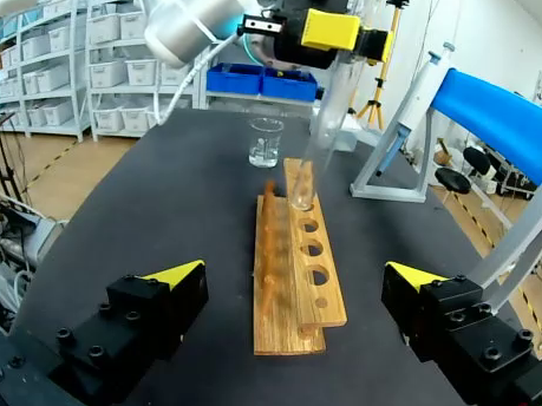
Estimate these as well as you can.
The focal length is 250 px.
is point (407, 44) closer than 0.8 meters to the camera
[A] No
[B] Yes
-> [A]
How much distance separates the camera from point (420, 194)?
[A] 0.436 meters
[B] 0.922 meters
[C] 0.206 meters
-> [A]
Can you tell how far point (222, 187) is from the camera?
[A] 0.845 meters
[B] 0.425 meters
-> [B]
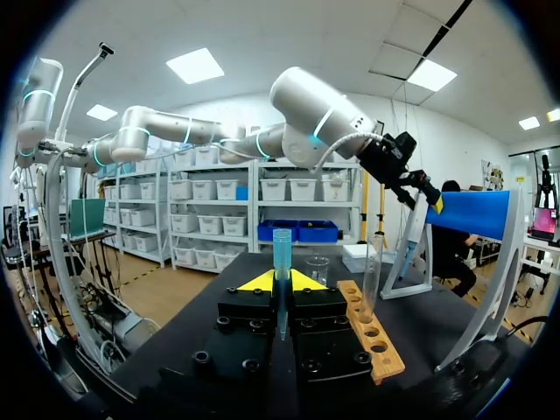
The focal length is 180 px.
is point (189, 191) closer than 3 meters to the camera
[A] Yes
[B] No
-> [A]
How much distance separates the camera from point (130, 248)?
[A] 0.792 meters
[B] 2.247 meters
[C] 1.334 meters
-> [B]
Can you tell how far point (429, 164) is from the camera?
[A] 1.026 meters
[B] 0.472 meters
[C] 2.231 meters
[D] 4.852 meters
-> [C]
